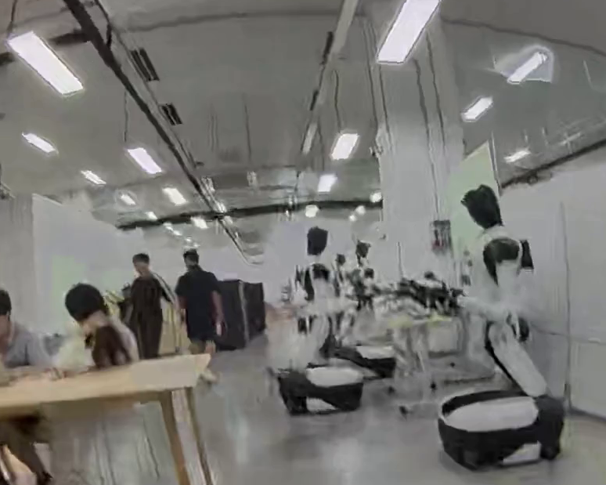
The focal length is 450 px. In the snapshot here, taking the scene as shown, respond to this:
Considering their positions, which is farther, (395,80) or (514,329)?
(395,80)

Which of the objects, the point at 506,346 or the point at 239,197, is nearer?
the point at 506,346

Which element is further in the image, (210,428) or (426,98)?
(426,98)

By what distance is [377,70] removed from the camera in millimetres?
6119

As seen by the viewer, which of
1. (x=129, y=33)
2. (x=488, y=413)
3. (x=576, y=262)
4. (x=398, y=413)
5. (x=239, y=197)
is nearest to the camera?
(x=488, y=413)

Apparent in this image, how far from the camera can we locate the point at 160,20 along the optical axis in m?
5.814

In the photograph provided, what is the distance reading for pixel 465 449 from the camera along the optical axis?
208.5cm

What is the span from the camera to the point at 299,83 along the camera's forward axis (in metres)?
7.751

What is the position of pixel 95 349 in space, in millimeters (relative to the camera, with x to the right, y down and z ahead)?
(-1034, 482, 2016)

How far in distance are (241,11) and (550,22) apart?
14.797 ft

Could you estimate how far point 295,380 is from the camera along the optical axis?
345.2 cm

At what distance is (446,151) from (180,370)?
16.823 ft

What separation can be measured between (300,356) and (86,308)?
2.056 m

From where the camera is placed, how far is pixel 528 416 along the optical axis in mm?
2024

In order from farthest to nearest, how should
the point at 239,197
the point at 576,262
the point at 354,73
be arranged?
the point at 239,197
the point at 354,73
the point at 576,262

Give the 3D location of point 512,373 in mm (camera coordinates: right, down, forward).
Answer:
(1173, 669, 2222)

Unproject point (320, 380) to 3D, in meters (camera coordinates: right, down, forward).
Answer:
(0.144, 1.097, 3.440)

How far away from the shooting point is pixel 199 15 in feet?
19.130

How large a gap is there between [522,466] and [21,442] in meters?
2.751

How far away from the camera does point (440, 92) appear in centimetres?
598.9

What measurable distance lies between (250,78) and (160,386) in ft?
23.087

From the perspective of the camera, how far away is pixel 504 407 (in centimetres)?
211.6

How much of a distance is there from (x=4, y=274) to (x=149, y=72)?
3.926 meters
